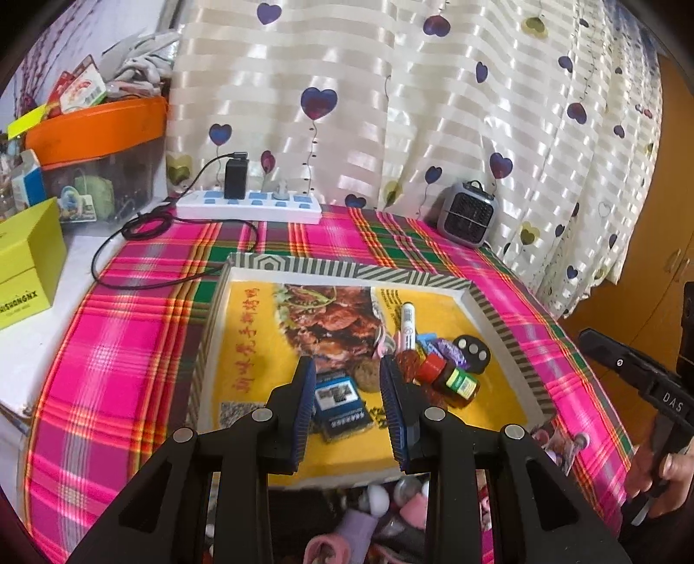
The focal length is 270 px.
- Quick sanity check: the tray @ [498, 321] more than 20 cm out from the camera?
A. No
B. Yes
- B
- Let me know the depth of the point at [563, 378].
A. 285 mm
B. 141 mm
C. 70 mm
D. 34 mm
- A
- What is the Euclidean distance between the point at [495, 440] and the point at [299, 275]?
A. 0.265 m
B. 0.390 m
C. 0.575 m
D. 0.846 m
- A
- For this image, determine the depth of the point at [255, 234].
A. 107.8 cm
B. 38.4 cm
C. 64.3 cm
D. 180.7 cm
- B
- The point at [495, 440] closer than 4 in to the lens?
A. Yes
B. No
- A
